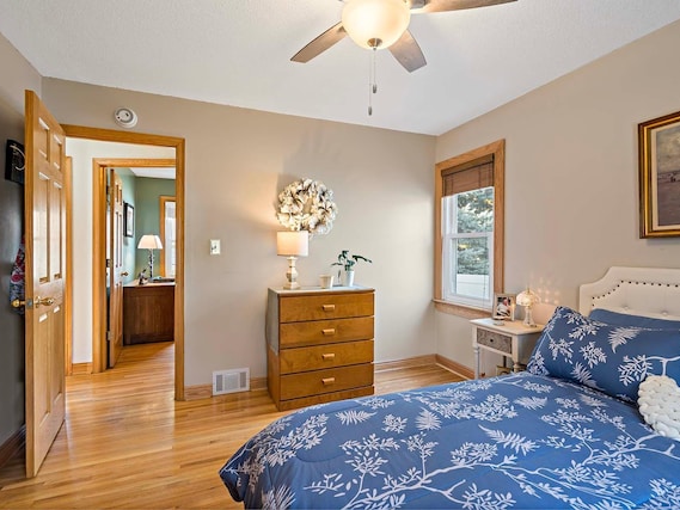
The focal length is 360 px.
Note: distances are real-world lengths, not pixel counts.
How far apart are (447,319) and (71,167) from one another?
406cm

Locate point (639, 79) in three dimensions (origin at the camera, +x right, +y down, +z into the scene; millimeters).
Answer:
(1773, -1038, 2085)

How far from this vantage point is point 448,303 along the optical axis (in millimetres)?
3705

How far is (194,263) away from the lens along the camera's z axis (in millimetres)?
3023

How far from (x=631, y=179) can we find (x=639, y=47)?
0.77 meters

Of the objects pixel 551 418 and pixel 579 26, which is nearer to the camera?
pixel 551 418

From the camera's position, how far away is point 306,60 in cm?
186

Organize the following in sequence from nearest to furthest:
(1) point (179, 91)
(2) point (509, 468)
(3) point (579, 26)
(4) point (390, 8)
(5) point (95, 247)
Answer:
1. (2) point (509, 468)
2. (4) point (390, 8)
3. (3) point (579, 26)
4. (1) point (179, 91)
5. (5) point (95, 247)

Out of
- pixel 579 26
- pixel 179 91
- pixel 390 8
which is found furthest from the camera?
pixel 179 91

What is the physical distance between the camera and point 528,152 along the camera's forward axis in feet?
9.24

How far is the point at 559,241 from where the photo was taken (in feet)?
8.42

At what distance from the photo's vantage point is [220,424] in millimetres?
2586

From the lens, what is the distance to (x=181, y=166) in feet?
9.73

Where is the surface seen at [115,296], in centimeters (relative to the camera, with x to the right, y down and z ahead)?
(-252, 47, 402)

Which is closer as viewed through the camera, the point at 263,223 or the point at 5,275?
the point at 5,275

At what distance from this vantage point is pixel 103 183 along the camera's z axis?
3.62 meters

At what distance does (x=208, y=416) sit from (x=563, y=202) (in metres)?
3.06

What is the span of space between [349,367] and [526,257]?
1.71 meters

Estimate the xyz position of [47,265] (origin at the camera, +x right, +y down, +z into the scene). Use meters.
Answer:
(-1.77, 0.07, 2.18)

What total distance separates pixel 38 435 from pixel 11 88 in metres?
2.06

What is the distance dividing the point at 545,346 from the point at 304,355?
1.73 metres

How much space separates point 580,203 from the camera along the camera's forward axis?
7.93 ft

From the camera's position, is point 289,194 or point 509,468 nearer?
point 509,468
